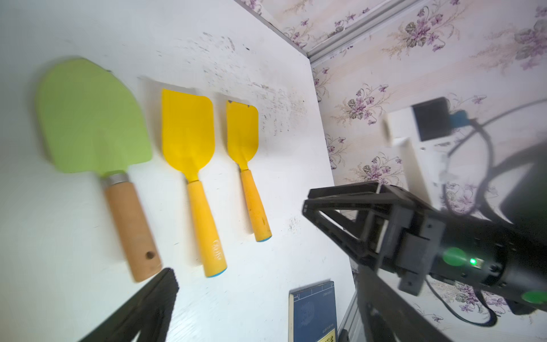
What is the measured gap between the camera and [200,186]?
0.233m

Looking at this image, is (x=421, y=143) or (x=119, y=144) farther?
(x=119, y=144)

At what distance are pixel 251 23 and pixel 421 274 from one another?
47.7 cm

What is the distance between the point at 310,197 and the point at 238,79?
0.788ft

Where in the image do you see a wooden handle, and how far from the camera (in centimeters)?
(132,228), 16.5 centimeters

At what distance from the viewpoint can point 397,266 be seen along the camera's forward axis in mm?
155

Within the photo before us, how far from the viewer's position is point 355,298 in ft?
1.937

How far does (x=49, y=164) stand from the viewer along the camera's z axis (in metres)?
0.151

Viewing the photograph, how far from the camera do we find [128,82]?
0.205 metres

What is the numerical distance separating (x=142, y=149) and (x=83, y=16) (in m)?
0.130

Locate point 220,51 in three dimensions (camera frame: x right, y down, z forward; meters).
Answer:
(-0.083, -0.185, 0.322)

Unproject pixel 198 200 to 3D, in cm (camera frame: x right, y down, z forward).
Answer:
(-8.5, 3.5, 22.7)

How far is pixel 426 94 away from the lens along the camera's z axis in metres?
0.537

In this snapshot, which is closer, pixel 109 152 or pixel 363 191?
pixel 109 152

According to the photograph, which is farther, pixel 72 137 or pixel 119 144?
pixel 119 144

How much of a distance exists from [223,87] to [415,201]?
0.958 feet

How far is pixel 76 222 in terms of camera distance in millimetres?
157

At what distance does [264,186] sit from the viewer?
1.142 ft
